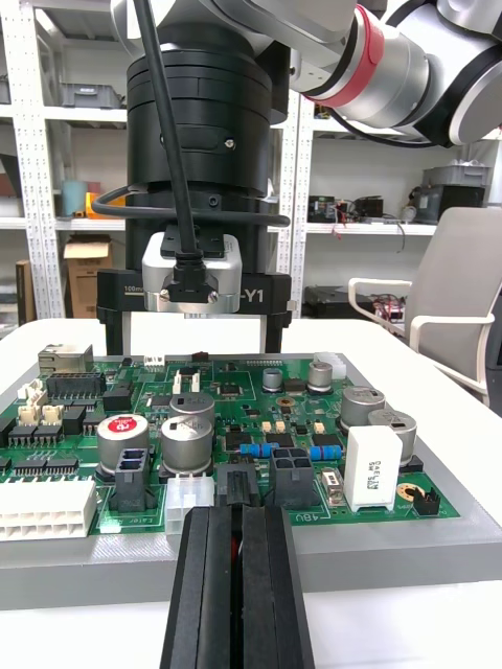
Tell me the distance from the viewpoint to the surface at (87, 107). Measure in feet.
7.1
Where along the depth axis is the surface at (162, 522), counting from the camera (feet)?
0.4
Need depth of the surface at (428, 179) from the camera. Measure in feet.
9.3
Which is further off, the surface at (469, 446) or the surface at (437, 156)?
surface at (437, 156)
Check: the surface at (44, 294) nearer than 5 feet to camera?
nope
